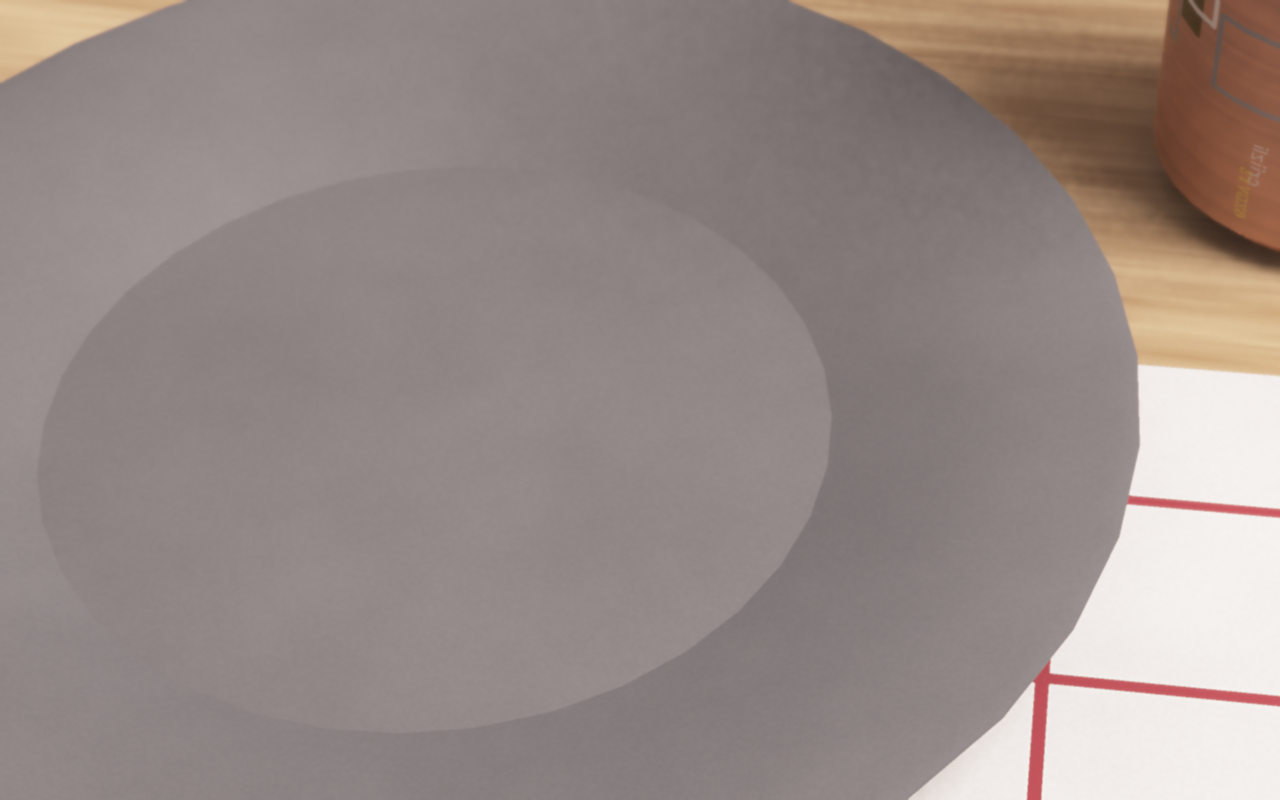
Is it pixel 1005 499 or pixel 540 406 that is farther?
pixel 540 406

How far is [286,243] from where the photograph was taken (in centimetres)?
46.1

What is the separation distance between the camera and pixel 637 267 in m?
0.45

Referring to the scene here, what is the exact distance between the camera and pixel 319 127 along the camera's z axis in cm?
47.7

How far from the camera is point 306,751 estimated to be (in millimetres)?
379

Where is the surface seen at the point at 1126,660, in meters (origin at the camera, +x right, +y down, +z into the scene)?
(0.072, 0.038, 0.393)

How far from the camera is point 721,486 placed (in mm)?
416

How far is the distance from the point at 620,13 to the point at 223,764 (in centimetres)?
17.5

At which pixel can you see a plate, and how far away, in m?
(534, 407), 0.430 m

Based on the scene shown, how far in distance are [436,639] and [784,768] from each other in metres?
0.06

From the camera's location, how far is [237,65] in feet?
1.59

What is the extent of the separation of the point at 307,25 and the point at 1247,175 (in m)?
0.17

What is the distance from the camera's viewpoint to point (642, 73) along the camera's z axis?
1.573ft

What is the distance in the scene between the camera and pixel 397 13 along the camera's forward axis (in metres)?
0.49

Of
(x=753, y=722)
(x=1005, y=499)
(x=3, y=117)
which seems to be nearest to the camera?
(x=753, y=722)

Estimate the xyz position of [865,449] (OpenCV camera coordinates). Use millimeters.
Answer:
(35, 8, 418)

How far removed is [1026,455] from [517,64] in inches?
5.20
